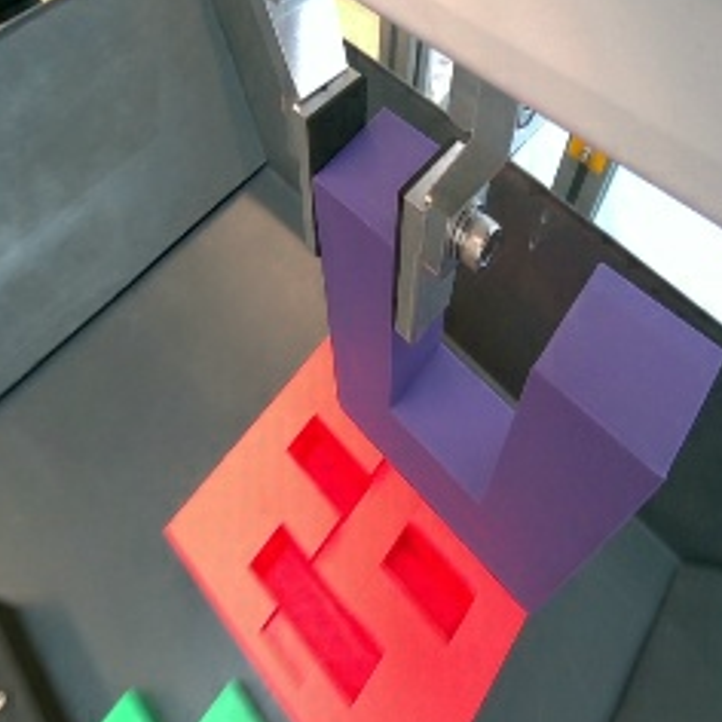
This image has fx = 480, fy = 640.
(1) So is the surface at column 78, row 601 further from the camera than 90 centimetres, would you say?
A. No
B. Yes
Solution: A. No
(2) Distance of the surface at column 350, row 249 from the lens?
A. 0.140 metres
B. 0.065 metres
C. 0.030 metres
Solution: A. 0.140 metres
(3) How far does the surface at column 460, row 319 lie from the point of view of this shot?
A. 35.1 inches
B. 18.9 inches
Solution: B. 18.9 inches
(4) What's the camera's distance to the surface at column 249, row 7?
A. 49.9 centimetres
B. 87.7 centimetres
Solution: A. 49.9 centimetres
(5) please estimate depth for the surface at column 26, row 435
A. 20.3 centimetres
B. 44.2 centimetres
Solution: B. 44.2 centimetres
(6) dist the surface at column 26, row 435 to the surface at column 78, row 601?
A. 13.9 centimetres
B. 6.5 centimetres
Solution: A. 13.9 centimetres
